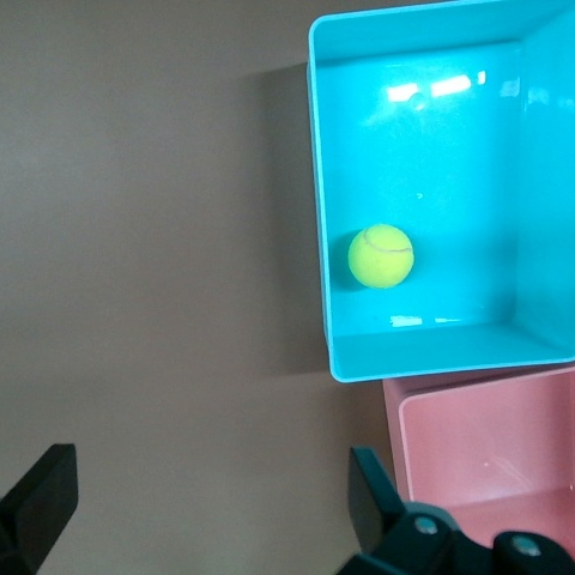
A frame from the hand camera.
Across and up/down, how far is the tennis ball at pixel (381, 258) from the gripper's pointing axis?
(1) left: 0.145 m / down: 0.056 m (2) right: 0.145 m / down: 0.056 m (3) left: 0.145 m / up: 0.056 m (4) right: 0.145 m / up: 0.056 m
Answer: 4
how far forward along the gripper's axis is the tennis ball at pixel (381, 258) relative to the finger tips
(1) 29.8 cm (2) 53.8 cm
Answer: 1
